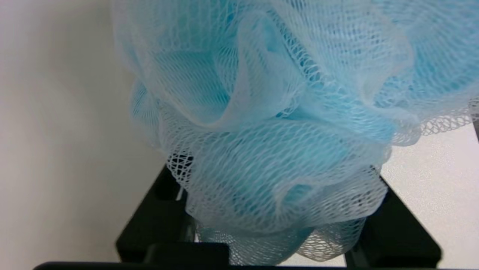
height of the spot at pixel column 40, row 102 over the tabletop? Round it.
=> 0 centimeters
